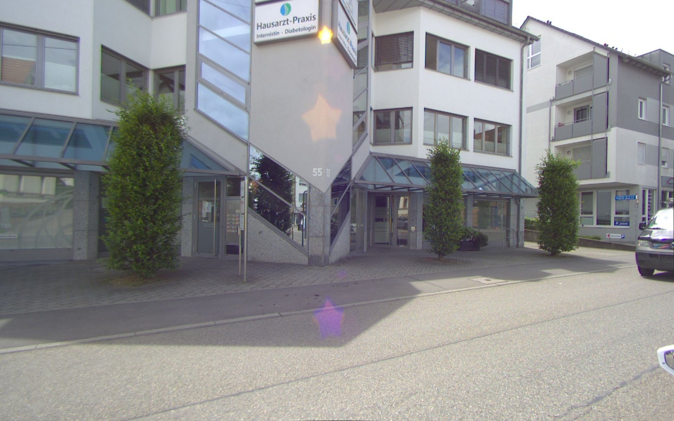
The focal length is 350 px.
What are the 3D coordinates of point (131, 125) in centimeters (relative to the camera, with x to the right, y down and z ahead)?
(-431, -175, 717)

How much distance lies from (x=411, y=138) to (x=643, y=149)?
19580mm

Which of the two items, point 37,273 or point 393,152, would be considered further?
point 393,152

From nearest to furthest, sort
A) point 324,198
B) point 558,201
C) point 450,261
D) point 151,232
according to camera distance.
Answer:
point 151,232 < point 324,198 < point 450,261 < point 558,201

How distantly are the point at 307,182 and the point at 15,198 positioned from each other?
7754 millimetres

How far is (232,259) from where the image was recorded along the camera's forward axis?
978cm

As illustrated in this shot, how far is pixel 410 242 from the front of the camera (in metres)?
15.0

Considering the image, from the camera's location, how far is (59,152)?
8352mm

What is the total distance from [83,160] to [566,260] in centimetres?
1478

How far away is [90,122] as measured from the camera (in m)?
9.83

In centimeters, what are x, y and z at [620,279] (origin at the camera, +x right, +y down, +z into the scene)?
(692, 157, 850)

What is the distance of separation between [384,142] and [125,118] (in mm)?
10513

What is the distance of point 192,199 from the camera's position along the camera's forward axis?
10.6m

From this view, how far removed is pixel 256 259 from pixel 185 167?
3.08 m

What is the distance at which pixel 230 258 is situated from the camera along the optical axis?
986cm

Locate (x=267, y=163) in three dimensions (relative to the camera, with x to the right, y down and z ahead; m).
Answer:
(-2.61, -1.73, 12.46)

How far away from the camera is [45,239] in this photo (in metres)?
9.58

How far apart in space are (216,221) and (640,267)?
40.9 feet

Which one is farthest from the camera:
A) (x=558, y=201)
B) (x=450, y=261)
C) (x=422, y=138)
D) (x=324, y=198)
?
(x=422, y=138)

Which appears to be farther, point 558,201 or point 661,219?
point 558,201

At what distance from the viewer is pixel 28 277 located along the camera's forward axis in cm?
710

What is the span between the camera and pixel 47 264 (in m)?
8.40

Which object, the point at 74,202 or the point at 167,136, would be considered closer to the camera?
the point at 167,136
